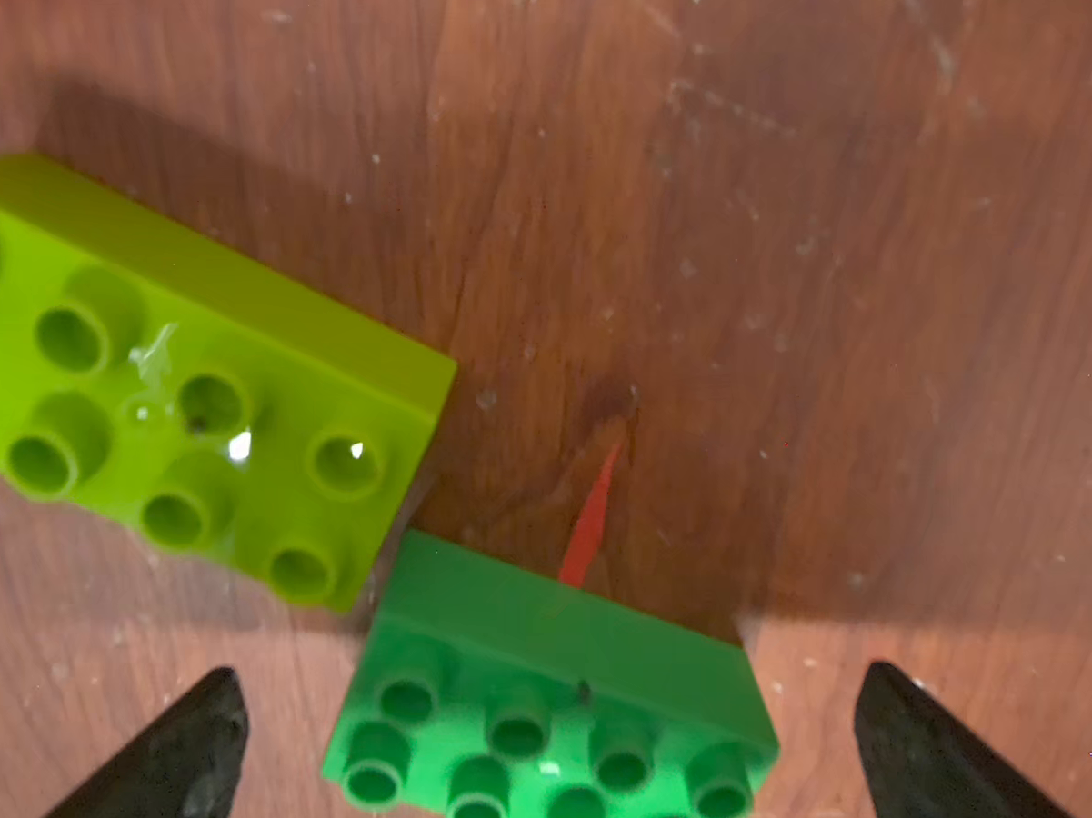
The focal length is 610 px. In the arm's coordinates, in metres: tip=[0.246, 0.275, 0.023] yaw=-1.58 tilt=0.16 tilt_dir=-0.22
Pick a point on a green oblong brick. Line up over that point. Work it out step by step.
Green oblong brick: pixel (554, 745)
Where the gripper would land: (558, 702)
Gap right in the image ≈ 0.000 m
Gap up in the image ≈ 0.001 m
Image right, in the arm's axes = (cos(yaw), sin(yaw)) = (cos(-1.58), sin(-1.58)) = (-0.009, -1.000)
Image up, in the arm's axes = (-sin(yaw), cos(yaw)) = (1.000, -0.009)
Move = gap right * image right + gap up * image up = 0.000 * (-0.009, -1.000) + 0.001 * (1.000, -0.009) = (0.001, 0.000) m
Target = tip + move = (0.246, 0.275) + (0.001, 0.000) = (0.247, 0.275) m
Length of the move = sqrt(0.001^2 + 0.000^2) = 0.001 m
Lined up already (within 0.02 m)? 0.001 < 0.02, so yes
